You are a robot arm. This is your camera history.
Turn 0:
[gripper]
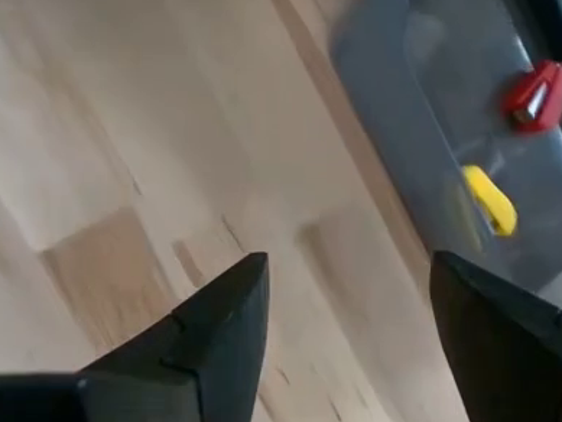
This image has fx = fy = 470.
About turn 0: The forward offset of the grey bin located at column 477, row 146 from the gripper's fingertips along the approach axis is 14.1 centimeters.
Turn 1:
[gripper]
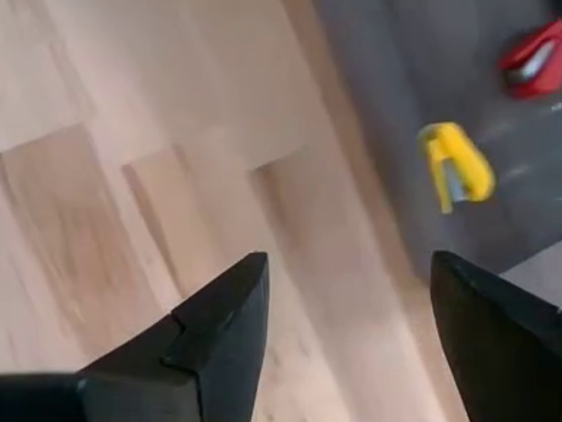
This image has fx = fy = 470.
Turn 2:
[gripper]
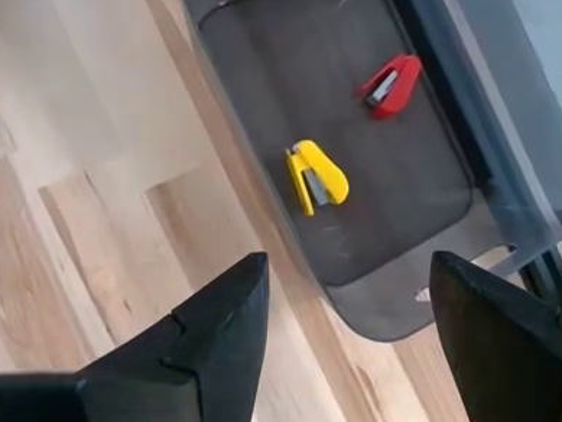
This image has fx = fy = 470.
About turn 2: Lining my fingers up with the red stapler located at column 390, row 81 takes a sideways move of 3.4 centimeters right.
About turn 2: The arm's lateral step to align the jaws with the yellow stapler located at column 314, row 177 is 1.0 centimeters left.
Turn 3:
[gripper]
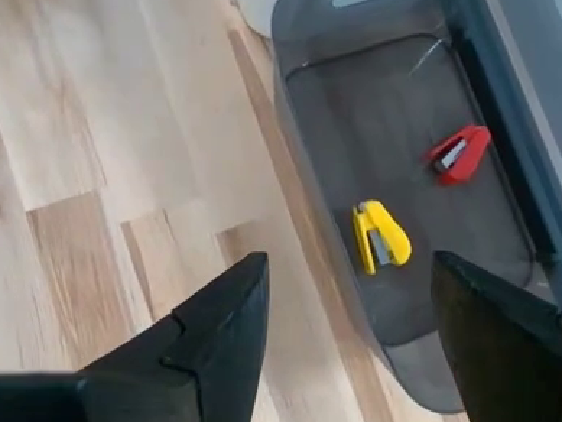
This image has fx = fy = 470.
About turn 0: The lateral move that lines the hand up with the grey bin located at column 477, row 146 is 7.6 centimeters right.
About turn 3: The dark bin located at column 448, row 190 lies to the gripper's right.
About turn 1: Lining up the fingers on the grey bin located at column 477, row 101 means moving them 7.0 centimeters right and 1.6 centimeters up.
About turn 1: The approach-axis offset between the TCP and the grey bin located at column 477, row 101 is 13.3 centimeters.
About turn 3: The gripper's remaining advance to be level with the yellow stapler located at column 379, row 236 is 13.6 centimeters.
